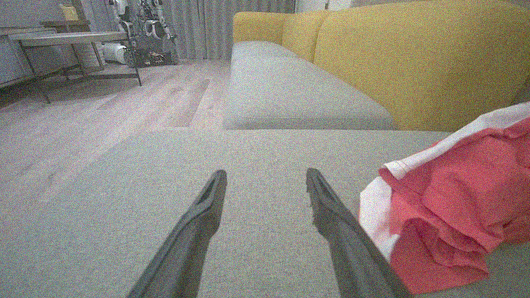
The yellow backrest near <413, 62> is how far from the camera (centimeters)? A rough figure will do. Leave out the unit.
63

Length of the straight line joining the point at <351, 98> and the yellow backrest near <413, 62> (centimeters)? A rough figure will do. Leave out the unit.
22

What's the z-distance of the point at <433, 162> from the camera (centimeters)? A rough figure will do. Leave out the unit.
23

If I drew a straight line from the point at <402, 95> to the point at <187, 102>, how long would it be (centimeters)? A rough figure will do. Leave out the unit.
147

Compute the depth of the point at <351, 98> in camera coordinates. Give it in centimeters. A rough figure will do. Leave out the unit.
70

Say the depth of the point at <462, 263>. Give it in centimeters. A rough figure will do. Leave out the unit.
19

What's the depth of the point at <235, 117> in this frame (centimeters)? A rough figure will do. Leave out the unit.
62

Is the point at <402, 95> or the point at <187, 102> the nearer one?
point at <402, 95>

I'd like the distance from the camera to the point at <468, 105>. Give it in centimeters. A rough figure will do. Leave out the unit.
57

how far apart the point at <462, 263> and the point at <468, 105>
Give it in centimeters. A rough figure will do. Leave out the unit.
62

